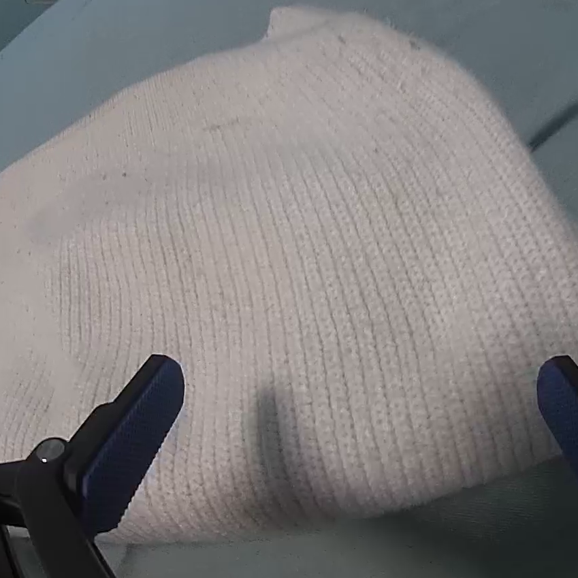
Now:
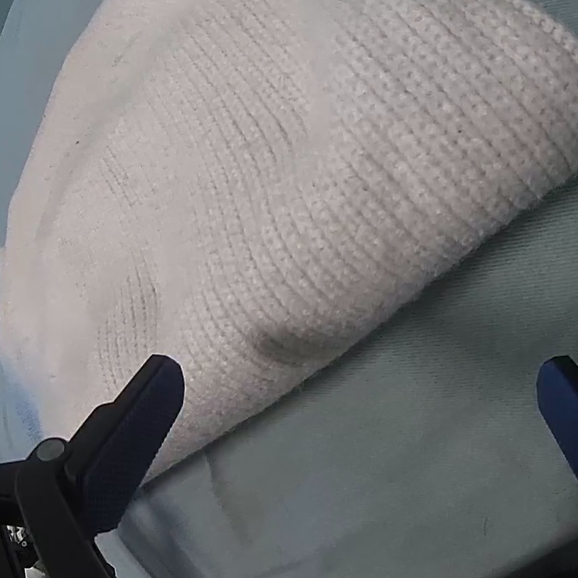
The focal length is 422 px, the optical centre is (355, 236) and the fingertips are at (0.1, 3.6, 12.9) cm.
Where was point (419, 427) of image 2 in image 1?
out of view
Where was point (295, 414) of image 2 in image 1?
[247, 544]
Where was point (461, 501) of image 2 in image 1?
out of view
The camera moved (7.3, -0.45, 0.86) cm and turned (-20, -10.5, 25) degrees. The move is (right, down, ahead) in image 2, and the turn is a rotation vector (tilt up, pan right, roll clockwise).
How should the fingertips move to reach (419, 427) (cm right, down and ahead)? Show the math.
Match in image 1: out of view, so can't triangulate
Depth by eye ~ 19.1 cm
Right of the camera ~ 3.1 cm
Down from the camera ~ 9.4 cm
Offset = (right, down, depth) - fingertips = (3.1, 9.4, 19.1) - (0.1, 3.6, 12.9) = (3.0, 5.8, 6.2) cm
Would the fingertips close on that exact spot? no
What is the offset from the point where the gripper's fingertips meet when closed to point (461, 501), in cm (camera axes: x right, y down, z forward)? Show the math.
Match in image 1: out of view, so can't triangulate
Depth by eye ~ 17.7 cm
Right of the camera ~ 5.3 cm
Down from the camera ~ 13.3 cm
Offset = (right, down, depth) - fingertips = (5.3, 13.3, 17.7) - (0.1, 3.6, 12.9) = (5.2, 9.7, 4.8) cm
Would the fingertips close on that exact spot? no
